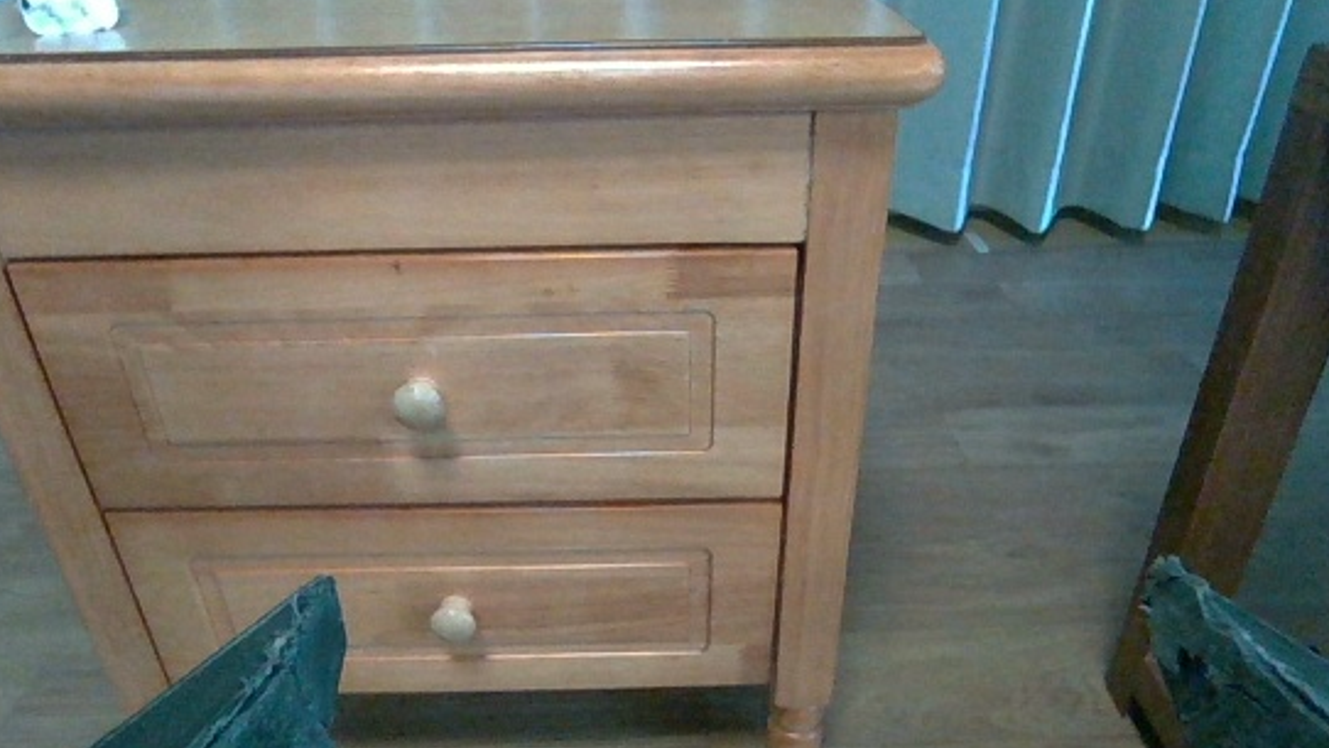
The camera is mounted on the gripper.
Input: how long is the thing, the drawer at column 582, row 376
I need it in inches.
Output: about 14.6 inches
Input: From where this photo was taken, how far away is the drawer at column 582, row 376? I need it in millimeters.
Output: about 490 millimeters
